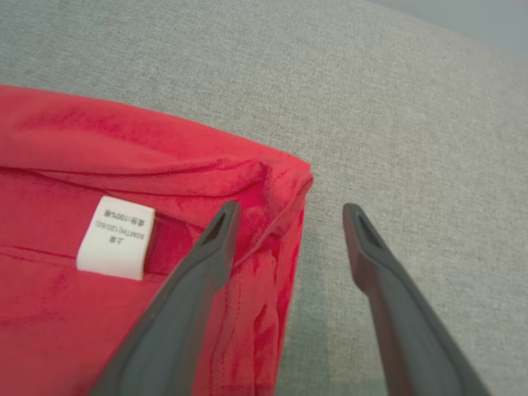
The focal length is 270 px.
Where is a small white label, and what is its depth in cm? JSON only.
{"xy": [111, 254], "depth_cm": 10.2}
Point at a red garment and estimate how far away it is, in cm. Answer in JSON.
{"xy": [47, 149], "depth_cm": 10.5}
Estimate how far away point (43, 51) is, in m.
0.145
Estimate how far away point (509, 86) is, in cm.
23.3
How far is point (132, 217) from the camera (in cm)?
10.3
